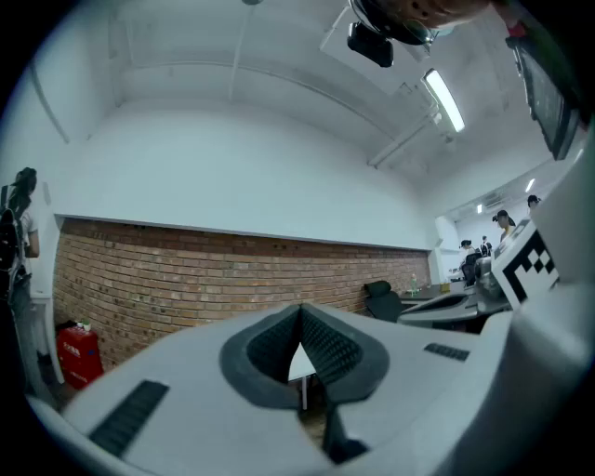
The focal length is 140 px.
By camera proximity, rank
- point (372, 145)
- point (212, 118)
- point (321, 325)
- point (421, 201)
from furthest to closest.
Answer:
point (421, 201) → point (372, 145) → point (212, 118) → point (321, 325)

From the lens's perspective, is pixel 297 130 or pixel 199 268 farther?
pixel 297 130

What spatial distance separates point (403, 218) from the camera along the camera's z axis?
1.90 meters

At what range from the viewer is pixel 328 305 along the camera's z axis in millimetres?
1145

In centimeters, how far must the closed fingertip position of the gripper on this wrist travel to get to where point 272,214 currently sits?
96.8

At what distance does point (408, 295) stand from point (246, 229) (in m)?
2.11

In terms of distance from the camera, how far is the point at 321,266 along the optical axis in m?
1.23

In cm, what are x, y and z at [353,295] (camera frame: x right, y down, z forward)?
(55.3, 57.9, 128.6)

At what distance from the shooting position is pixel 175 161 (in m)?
0.82

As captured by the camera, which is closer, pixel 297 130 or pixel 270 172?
pixel 270 172

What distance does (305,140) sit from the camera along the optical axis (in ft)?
4.79

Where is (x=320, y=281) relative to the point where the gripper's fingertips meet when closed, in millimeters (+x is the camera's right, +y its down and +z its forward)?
(185, 332, 1074)

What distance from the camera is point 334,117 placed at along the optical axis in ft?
5.09

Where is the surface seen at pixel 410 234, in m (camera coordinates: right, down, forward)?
(1.776, -0.039, 1.877)

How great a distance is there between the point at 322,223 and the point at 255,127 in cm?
122.8

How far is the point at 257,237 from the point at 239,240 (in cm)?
14.5

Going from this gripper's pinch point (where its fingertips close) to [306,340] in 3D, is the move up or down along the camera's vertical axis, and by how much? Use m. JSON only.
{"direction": "down", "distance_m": 0.027}

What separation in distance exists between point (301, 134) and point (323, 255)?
4.733 ft

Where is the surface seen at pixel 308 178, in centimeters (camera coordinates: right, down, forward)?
(9.6, -57.1, 128.9)

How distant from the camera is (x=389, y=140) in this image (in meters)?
1.82

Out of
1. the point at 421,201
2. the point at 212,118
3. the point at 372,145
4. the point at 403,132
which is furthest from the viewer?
the point at 421,201

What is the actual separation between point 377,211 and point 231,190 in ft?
5.40

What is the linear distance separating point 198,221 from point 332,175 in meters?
1.35

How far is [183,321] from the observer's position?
0.70 m

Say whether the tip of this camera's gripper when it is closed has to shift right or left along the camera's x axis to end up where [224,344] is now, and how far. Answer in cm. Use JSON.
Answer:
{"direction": "left", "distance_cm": 4.2}

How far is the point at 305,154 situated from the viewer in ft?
4.54
